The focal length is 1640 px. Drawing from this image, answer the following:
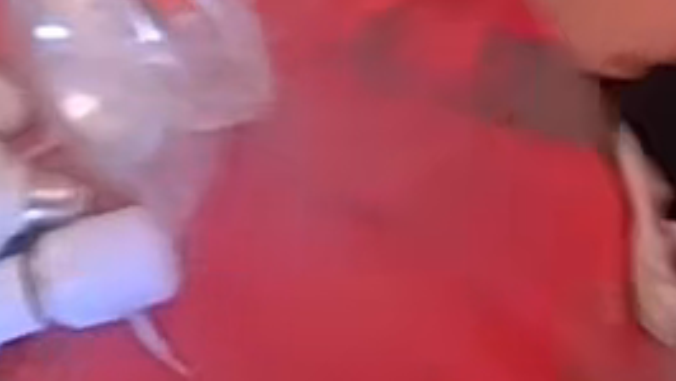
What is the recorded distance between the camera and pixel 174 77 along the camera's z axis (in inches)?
28.68

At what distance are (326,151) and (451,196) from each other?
6.7 centimetres

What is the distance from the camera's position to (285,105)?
2.692 ft

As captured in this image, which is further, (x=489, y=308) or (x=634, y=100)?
(x=489, y=308)

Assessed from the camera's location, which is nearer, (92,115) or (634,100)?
(634,100)

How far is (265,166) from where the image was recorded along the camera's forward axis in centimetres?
82.5

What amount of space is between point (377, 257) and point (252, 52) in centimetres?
14.9

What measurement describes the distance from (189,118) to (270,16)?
0.104 metres

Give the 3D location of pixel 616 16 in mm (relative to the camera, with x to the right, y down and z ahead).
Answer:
(51, -32, 301)

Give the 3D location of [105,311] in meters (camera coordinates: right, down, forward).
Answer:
(-0.110, 0.057, 0.796)

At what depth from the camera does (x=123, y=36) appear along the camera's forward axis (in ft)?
2.356

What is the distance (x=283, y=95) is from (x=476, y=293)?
0.461ft

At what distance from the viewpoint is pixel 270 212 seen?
83.0 centimetres

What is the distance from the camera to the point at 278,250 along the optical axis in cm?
83.4

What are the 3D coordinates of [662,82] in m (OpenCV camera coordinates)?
(0.062, -0.021, 0.309)

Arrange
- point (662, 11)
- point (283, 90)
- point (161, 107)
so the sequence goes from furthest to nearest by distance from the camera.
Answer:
point (283, 90) → point (161, 107) → point (662, 11)

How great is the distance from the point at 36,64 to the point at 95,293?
0.111 meters

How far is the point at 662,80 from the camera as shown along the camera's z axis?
0.309 m

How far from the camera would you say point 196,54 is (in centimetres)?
73.2

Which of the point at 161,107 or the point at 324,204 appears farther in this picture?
the point at 324,204

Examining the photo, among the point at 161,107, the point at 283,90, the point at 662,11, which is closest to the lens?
the point at 662,11

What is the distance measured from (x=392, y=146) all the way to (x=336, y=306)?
0.087m

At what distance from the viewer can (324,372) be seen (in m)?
0.847
